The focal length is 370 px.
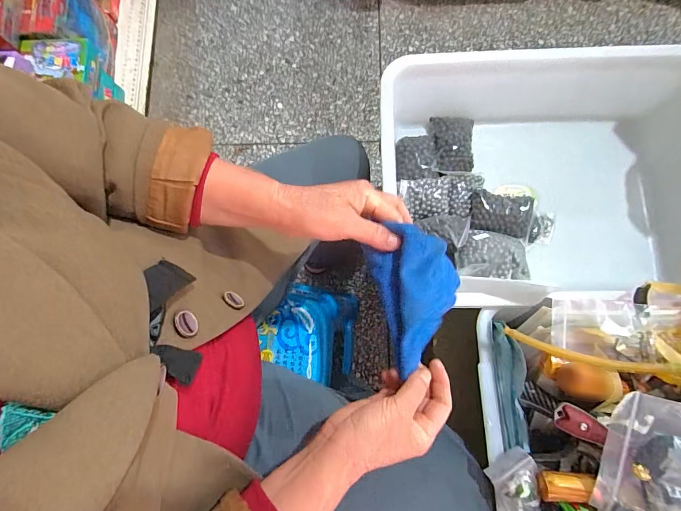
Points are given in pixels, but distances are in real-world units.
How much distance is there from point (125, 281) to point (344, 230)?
0.601 ft

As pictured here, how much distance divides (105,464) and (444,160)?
1.841 feet

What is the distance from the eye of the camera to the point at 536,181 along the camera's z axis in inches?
24.09

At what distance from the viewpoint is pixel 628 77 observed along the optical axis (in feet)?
1.833

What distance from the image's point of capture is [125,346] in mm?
215

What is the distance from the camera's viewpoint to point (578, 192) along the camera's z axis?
0.610 m

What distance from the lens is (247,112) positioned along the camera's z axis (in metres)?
1.152

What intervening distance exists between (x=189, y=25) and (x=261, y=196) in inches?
46.14

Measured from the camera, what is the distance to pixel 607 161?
0.619 m

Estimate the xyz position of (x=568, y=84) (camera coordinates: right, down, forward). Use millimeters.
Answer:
(353, -264, 577)

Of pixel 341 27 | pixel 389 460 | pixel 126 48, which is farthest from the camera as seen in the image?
pixel 341 27

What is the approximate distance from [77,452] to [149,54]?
3.906 feet

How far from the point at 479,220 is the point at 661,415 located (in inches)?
12.21

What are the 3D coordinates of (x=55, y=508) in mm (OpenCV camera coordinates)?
(-119, 105, 156)

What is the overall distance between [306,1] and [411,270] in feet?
4.059

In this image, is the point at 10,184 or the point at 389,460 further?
the point at 389,460

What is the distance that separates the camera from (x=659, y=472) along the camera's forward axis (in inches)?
12.67

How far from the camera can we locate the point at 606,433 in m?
0.351

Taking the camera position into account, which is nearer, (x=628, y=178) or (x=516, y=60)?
(x=516, y=60)

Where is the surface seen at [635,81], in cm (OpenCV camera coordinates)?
(44.5, -26.3, 56.4)

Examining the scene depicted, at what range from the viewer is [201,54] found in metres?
1.188

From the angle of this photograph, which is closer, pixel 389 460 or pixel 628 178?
pixel 389 460

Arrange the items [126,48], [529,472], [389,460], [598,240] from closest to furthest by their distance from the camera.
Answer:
[389,460], [529,472], [598,240], [126,48]
